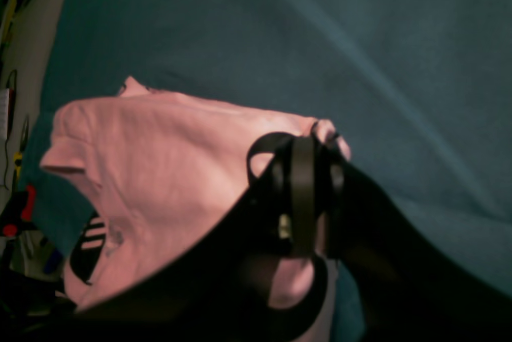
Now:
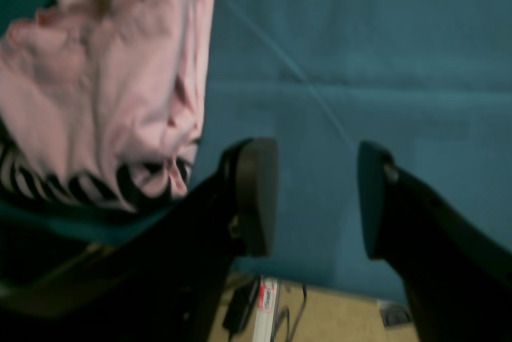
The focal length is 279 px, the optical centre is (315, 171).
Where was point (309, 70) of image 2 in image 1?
[489, 202]
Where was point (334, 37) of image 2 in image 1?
out of view
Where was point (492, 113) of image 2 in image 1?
out of view
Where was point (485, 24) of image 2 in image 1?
out of view
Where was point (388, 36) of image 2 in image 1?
out of view
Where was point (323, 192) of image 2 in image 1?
out of view
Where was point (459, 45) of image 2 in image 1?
out of view
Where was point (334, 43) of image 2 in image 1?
out of view
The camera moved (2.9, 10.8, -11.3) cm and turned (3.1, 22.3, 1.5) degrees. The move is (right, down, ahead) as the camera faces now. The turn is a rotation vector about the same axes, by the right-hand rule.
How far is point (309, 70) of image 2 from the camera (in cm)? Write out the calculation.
Same point in image 1: (489, 202)
Lens distortion: small
Corrected for the turn = (489, 202) rotated by (-3.1, -22.3, -1.5) degrees = (364, 209)
Parallax in y = 209 - 70 = 139 px
Pixels from centre = 209 - 171 = 38 px
Depth = (focal length * move down - pixels from centre * move ahead) / parallax = (279 * 10.8 - 38 * (-11.3)) / 139 = (3013.2 - (-429.4)) / 139 = 3442.6 / 139 = 24.8 cm
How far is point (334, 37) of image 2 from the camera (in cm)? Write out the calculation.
Same point in image 1: out of view, so can't triangulate
Depth: about 24.8 cm
